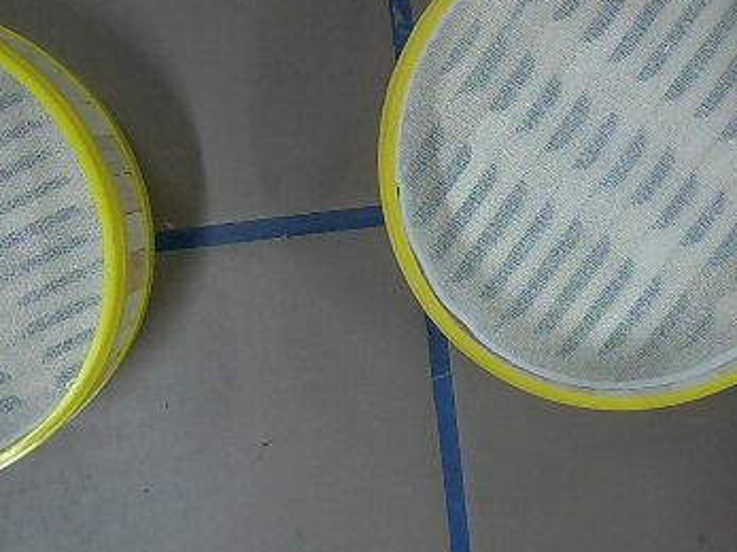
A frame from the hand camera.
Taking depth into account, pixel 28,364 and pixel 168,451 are eight centimetres apart.
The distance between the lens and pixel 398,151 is forty-three centimetres.
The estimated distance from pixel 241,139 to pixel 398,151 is nine centimetres.
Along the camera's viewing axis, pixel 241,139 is forty-seven centimetres out.
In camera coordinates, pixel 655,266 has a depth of forty-six centimetres.
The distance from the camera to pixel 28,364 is forty-six centimetres.
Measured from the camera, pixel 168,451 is forty-nine centimetres away.
